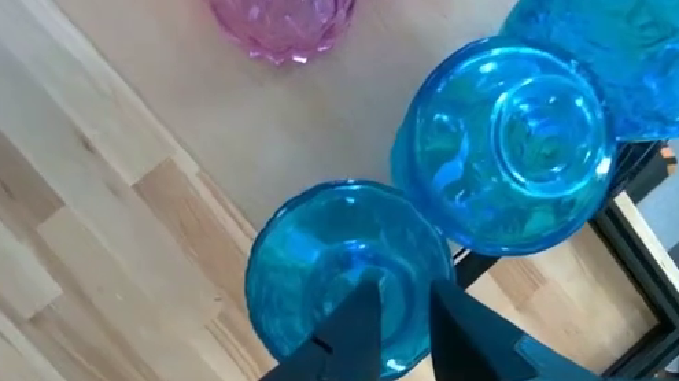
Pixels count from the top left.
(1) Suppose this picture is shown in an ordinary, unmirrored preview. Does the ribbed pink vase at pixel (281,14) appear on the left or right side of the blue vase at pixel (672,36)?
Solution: left
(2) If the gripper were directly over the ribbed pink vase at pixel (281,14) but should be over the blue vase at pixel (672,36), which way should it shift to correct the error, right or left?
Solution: right
